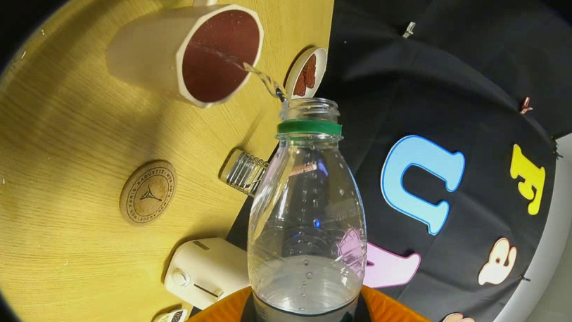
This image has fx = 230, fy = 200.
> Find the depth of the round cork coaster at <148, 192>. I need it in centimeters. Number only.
22.9
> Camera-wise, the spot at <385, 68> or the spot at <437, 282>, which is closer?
spot at <437, 282>
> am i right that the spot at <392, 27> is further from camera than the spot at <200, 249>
yes
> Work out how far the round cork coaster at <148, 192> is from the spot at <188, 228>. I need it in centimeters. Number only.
15.1
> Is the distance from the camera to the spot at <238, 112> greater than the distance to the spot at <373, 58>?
no
